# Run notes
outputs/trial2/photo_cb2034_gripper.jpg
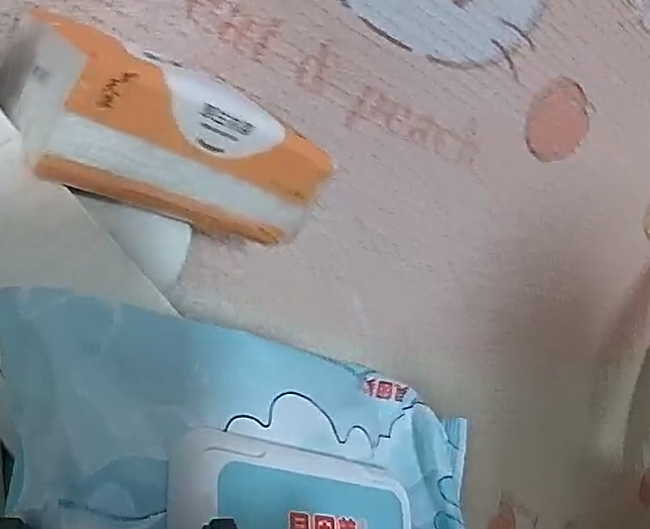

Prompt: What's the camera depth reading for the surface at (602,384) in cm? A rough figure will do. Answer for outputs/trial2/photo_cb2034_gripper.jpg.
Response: around 55 centimeters

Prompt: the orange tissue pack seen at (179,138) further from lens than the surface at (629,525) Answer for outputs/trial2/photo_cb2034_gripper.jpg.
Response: no

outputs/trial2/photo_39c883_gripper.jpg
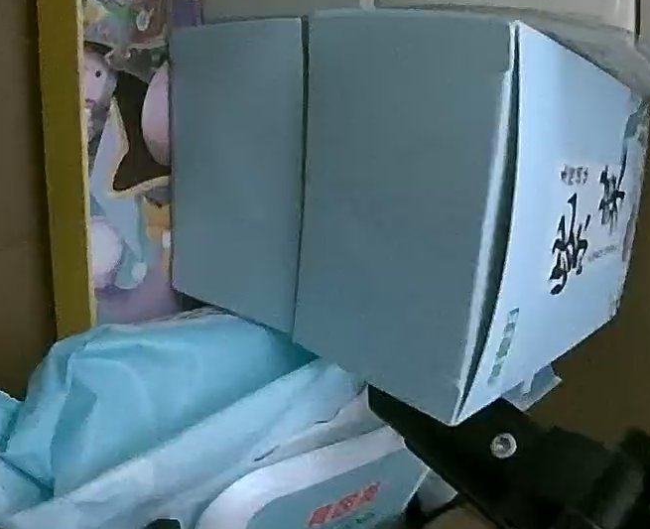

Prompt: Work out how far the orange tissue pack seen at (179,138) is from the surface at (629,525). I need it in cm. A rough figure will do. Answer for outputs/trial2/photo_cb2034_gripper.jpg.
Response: around 55 centimeters

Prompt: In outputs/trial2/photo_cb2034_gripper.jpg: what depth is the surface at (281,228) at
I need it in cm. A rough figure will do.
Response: around 24 centimeters

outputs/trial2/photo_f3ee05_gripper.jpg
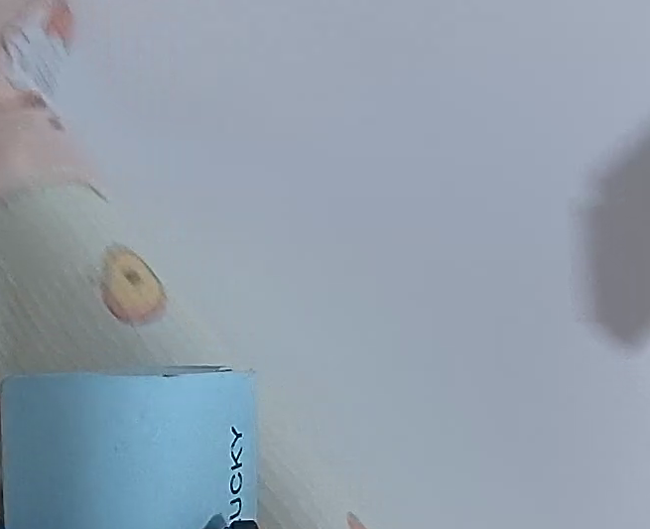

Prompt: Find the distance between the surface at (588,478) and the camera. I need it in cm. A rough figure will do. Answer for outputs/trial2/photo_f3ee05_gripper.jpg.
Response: around 48 centimeters

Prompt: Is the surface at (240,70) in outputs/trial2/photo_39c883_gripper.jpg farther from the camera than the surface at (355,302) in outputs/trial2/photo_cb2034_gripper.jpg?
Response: no

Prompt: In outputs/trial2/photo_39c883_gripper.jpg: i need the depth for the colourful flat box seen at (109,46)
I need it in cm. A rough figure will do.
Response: around 10 centimeters

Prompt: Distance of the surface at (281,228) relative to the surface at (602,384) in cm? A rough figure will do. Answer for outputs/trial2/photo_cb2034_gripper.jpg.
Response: around 44 centimeters

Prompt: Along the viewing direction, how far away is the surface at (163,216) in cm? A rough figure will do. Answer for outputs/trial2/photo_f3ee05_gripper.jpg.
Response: around 49 centimeters

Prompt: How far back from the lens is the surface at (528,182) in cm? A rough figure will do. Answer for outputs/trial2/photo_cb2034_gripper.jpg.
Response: around 43 centimeters

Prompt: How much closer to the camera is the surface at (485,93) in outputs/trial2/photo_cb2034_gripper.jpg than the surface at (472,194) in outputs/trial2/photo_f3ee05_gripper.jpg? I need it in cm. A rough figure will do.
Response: 12 centimeters

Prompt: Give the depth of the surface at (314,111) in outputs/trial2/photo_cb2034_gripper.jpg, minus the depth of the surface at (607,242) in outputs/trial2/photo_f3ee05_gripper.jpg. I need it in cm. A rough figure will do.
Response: -17 centimeters

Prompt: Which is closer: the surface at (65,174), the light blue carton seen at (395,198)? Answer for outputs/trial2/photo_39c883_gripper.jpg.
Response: the light blue carton seen at (395,198)

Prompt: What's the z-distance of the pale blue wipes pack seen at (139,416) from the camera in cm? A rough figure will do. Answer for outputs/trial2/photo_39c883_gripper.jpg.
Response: around 10 centimeters

